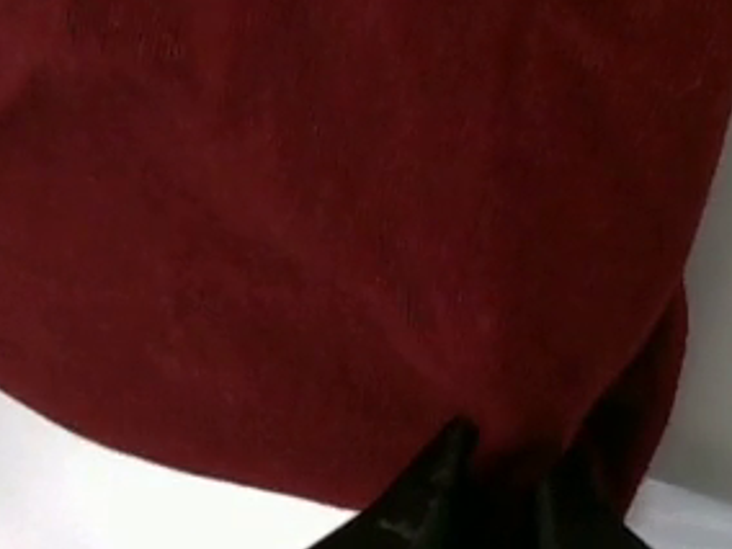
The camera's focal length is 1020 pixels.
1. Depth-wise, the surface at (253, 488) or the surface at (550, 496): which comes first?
The surface at (550, 496)
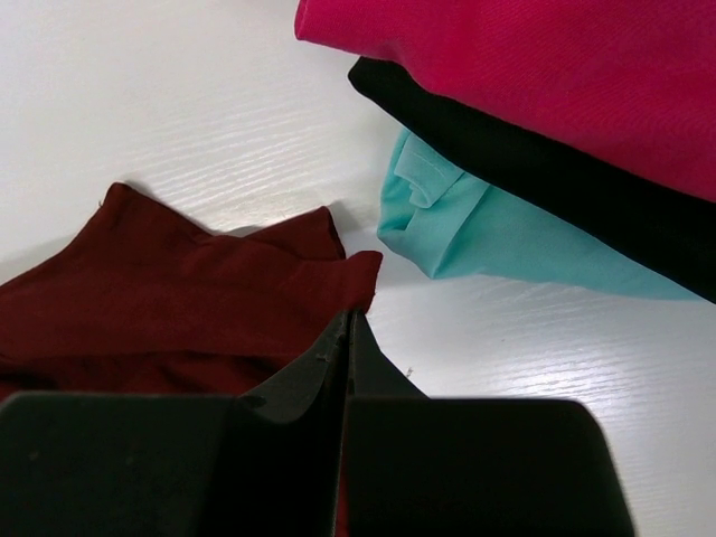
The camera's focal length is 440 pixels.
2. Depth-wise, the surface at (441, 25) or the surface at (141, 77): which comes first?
The surface at (441, 25)
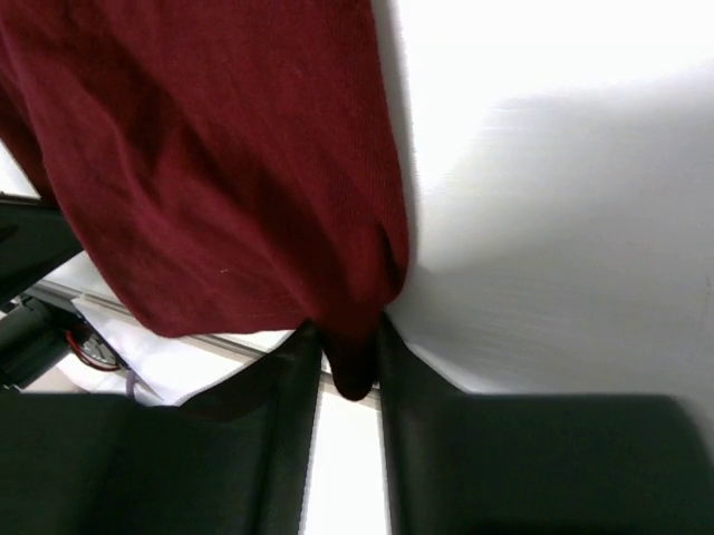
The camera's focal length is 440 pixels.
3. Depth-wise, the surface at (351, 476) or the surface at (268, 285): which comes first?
The surface at (268, 285)
